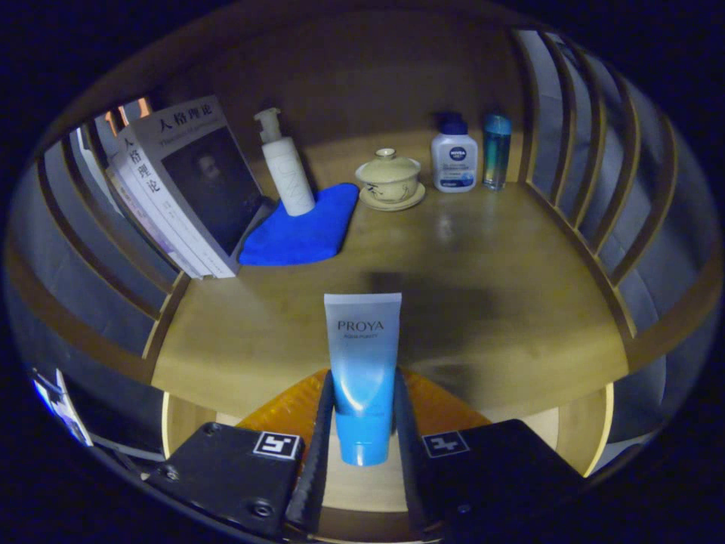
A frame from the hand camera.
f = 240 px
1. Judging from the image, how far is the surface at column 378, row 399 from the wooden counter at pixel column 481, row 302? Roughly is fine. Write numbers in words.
Thirteen centimetres.
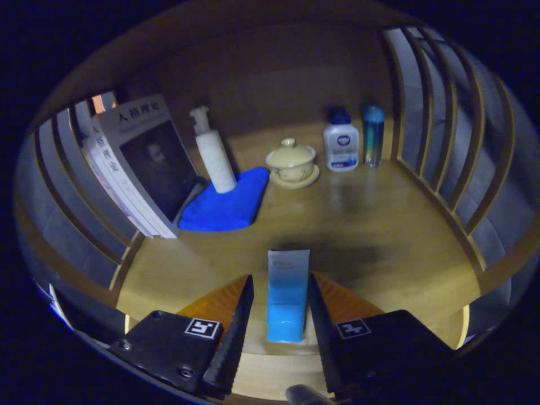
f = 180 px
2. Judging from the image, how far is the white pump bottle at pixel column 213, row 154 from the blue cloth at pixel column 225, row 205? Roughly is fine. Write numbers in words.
Ten centimetres.
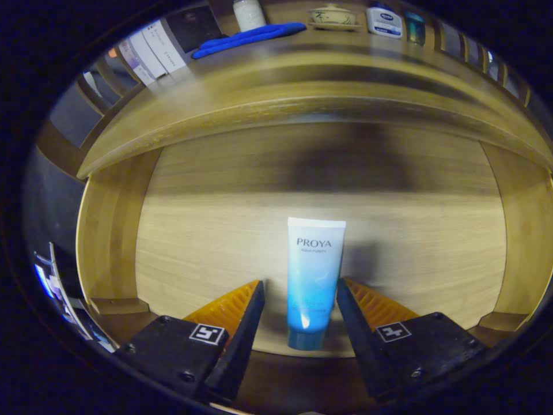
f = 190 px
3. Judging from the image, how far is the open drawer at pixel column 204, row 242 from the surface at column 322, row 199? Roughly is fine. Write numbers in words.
Thirteen centimetres.
